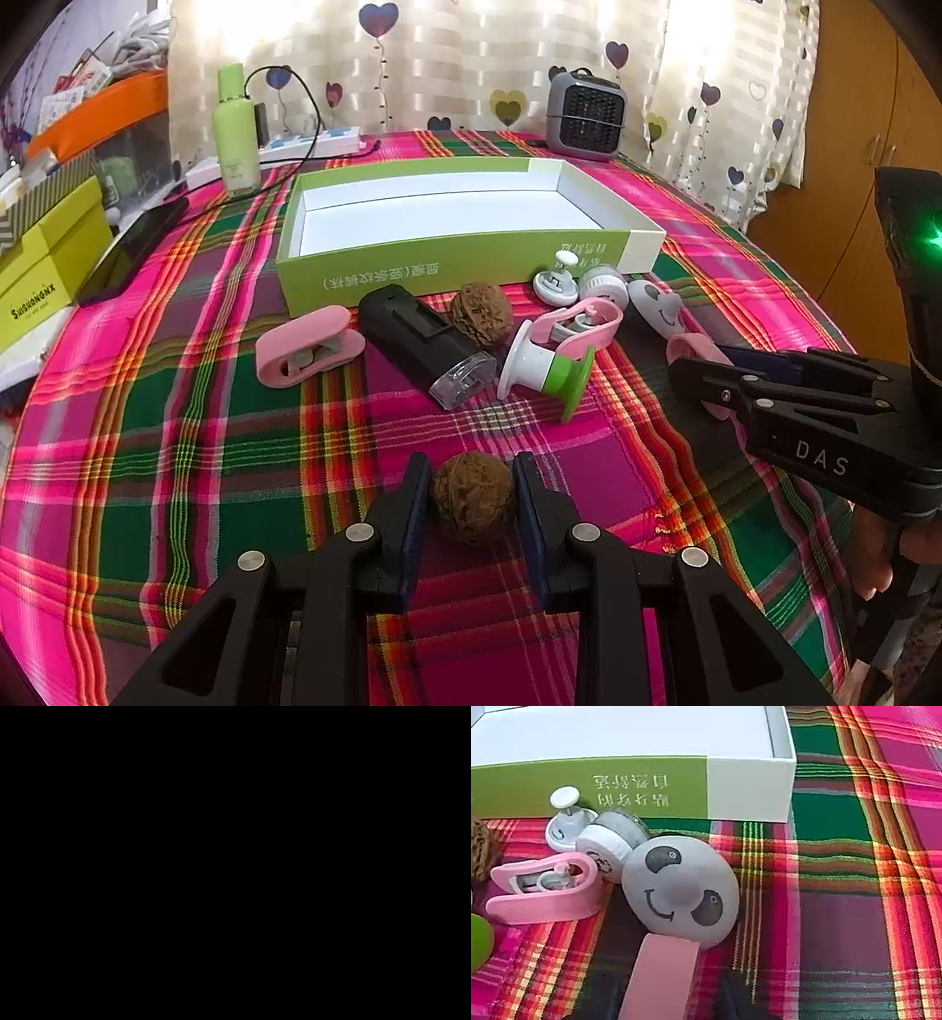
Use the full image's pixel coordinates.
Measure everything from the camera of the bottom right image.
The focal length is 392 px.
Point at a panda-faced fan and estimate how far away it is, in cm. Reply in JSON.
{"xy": [679, 890], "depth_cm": 13.2}
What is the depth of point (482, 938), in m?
0.135
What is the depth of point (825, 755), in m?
0.210
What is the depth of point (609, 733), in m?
0.242
